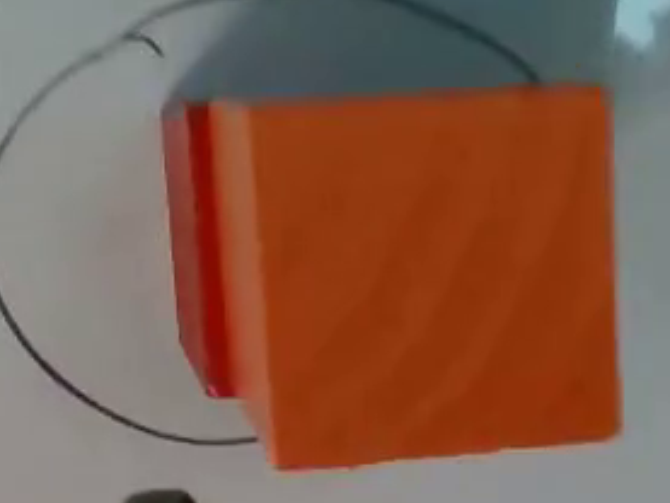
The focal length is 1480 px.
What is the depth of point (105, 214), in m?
0.294
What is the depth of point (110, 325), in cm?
29.6
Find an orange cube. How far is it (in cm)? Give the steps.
Location: (397, 259)
Opposite edges: (385, 98), (405, 457)
Apparent size = sqrt((405 - 385)^2 + (457 - 98)^2) = 360 px
Real size: about 4.9 cm
Depth = focal length * real size / apparent size = 1480 * 4.9 / 360 = 20.1 cm
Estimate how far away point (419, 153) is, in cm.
19.6
